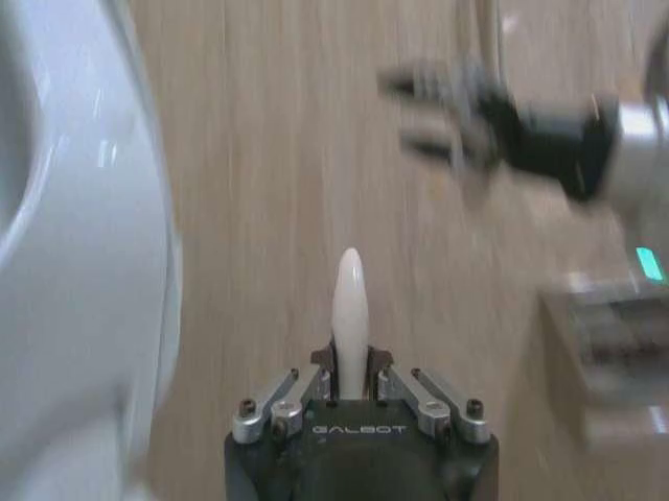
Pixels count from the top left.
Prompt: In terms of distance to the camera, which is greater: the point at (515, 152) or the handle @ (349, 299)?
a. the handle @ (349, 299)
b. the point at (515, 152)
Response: b

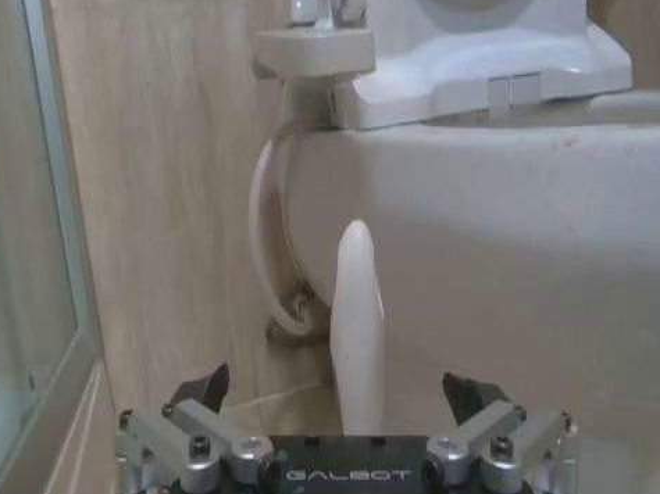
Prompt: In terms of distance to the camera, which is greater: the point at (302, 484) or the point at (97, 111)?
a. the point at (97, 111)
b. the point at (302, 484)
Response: a

